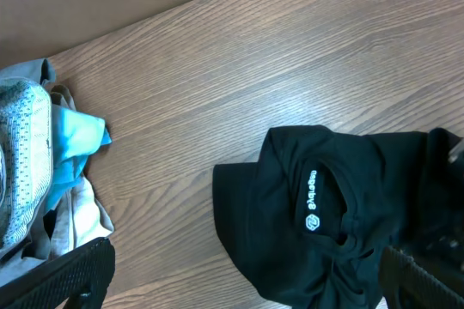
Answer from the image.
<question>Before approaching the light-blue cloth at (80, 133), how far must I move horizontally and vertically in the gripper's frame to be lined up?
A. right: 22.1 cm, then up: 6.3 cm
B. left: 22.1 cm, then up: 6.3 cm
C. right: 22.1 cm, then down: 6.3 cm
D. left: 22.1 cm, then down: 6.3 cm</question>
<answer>D</answer>
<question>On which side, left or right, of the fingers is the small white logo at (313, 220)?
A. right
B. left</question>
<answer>A</answer>
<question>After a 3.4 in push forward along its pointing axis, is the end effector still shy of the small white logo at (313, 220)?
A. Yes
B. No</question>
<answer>A</answer>
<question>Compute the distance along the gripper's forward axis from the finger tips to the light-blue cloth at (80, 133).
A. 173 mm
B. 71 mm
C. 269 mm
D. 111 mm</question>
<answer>C</answer>
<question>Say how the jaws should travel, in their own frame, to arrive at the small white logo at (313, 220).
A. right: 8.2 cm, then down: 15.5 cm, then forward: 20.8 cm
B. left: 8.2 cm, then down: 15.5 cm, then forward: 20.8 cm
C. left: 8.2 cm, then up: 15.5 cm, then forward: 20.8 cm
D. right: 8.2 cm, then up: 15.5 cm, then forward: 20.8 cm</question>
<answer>A</answer>
